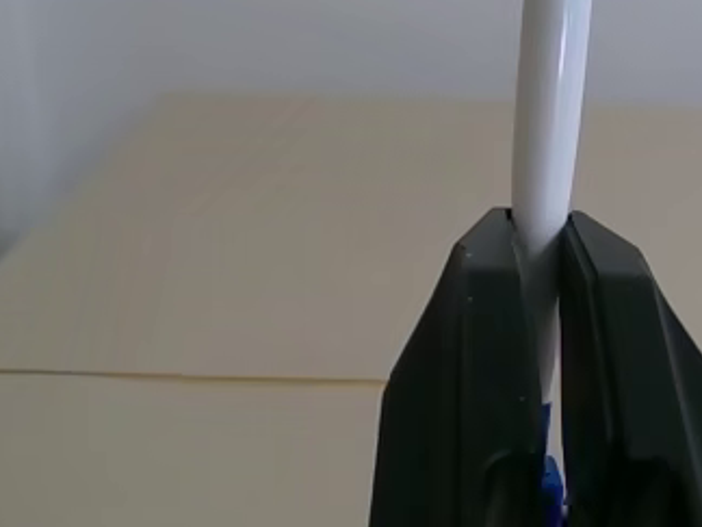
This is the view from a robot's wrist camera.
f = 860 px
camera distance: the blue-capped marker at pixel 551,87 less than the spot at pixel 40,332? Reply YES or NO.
YES

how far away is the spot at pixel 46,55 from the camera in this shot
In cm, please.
The depth is 95.7 cm.

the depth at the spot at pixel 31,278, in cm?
57.1 cm.

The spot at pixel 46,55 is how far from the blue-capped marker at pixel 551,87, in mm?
roughly 933 mm

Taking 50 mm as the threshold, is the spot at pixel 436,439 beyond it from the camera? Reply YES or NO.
YES

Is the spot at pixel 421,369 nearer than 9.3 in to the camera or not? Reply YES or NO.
YES

